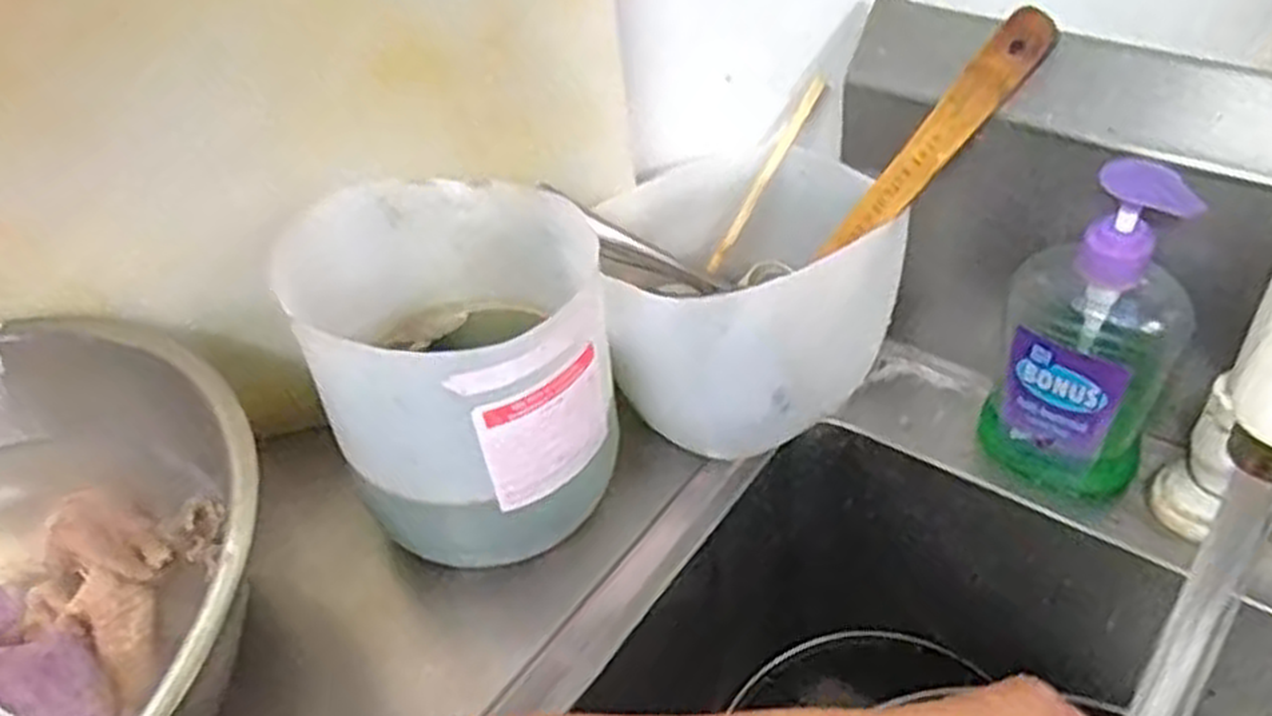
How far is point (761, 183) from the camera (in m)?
0.59
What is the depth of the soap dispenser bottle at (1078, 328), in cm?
49.6
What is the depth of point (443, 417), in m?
0.45
